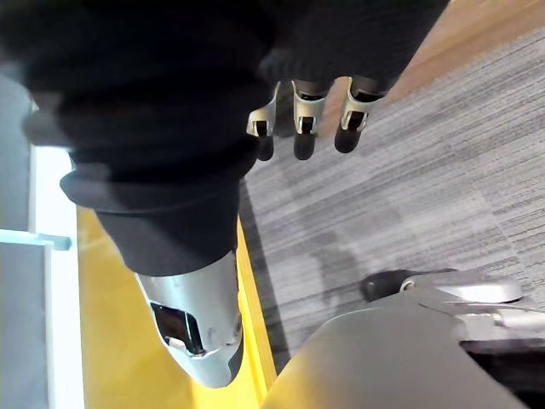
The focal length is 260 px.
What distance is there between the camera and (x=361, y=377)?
7.8 centimetres

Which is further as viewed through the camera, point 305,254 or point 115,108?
point 305,254

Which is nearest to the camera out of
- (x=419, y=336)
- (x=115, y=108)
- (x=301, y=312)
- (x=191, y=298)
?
(x=115, y=108)

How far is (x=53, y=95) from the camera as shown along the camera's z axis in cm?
4.3

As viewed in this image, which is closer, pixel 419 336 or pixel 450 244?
pixel 419 336

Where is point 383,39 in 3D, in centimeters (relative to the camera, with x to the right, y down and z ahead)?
(2.9, -4.3, 6.4)

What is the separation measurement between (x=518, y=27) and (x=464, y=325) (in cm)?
73.5

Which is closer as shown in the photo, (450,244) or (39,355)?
(450,244)

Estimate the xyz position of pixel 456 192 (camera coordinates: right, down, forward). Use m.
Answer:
(0.381, -0.043, 0.518)

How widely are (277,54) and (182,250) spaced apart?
53 mm

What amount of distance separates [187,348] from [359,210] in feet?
1.863

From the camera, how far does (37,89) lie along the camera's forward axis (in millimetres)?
43

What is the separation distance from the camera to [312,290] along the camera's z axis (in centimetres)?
60.3

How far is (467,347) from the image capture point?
9.7 cm

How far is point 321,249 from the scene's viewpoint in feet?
2.013

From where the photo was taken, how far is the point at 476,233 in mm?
491

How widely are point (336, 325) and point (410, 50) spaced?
11.9cm

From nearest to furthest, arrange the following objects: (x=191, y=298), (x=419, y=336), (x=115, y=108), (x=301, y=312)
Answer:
1. (x=115, y=108)
2. (x=191, y=298)
3. (x=419, y=336)
4. (x=301, y=312)

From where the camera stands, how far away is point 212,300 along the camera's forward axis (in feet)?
0.241

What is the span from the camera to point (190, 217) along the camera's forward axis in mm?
60

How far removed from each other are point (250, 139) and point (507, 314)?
14.8cm

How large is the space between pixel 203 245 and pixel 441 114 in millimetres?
671

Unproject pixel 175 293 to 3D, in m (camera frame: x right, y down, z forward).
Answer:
(-0.024, 0.021, 0.068)
